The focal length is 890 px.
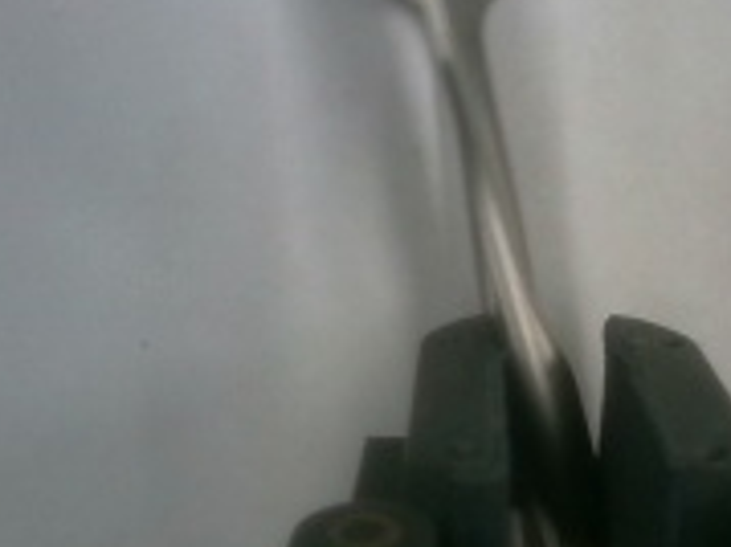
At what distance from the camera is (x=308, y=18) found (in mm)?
121

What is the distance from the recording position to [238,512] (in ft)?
0.367

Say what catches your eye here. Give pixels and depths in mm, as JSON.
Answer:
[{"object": "metal handle", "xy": [488, 242], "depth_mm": 116}]

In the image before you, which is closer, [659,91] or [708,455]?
[708,455]

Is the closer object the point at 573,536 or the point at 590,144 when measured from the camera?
the point at 573,536

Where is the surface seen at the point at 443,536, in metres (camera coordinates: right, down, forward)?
(0.006, 0.020, 0.065)

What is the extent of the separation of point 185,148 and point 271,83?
1.4cm

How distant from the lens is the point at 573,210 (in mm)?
117

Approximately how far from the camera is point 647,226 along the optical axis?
0.383 ft

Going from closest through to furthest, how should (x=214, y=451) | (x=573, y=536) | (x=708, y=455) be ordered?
(x=708, y=455)
(x=573, y=536)
(x=214, y=451)

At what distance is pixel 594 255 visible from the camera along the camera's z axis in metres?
0.116

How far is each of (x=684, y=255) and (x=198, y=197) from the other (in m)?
0.064

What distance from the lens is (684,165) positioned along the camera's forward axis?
0.386 ft

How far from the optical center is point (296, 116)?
0.390ft

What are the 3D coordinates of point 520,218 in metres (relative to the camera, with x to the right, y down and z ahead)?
(0.021, -0.007, 0.117)

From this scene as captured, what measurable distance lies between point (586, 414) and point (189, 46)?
6.9 centimetres

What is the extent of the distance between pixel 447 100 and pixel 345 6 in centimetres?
1.8

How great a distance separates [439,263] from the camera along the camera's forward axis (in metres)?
0.116
